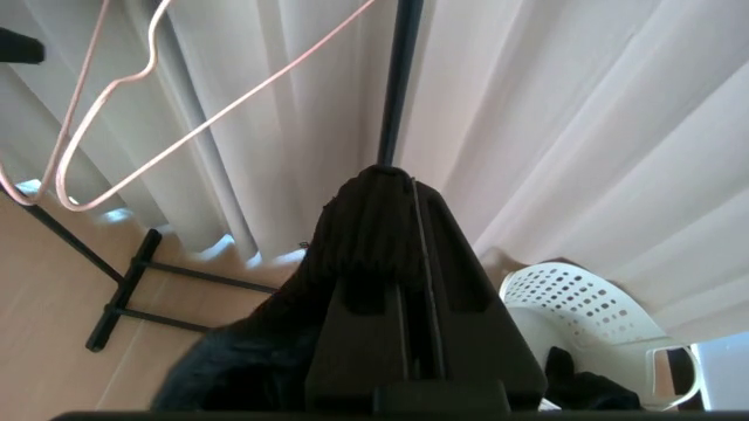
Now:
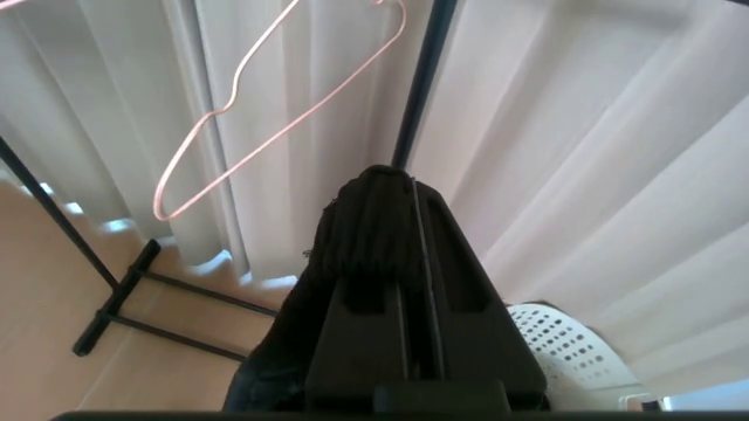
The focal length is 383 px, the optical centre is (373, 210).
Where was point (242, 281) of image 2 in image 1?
[251, 264]
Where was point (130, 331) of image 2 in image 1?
[141, 323]
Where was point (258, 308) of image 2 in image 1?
[270, 289]
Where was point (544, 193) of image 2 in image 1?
[559, 145]
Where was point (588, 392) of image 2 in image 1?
[612, 347]
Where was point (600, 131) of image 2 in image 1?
[623, 68]
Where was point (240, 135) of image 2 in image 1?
[219, 111]
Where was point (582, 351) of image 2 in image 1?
[604, 306]
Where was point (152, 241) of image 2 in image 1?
[152, 230]
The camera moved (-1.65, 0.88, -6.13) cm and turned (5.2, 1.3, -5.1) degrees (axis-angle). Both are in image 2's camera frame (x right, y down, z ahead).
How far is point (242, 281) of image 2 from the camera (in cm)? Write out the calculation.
Match in image 1: (251, 264)
Lens distortion: small
With the camera's turn undone = (251, 264) rotated by (-5.2, -1.3, 5.1) degrees = (233, 289)
Disparity in x = 233 − 242 = -9 px, too small to triangulate
Depth ≈ 134.0 cm
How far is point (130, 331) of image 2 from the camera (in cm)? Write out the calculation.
Match in image 1: (141, 323)
Lens distortion: small
With the camera's turn undone = (141, 323) rotated by (-5.2, -1.3, 5.1) degrees = (111, 341)
Disparity in x = 111 − 130 = -19 px
Pixels from centre = 111 − 373 = -262 px
Depth = (focal length × move right − pixels from centre × move ahead) ÷ disparity = (383 × (-1.65) − (-262) × (-6.13)) ÷ (-19) = (-631.95 − 1606.06) ÷ (-19) = -2238.01 ÷ (-19) = 117.8 cm
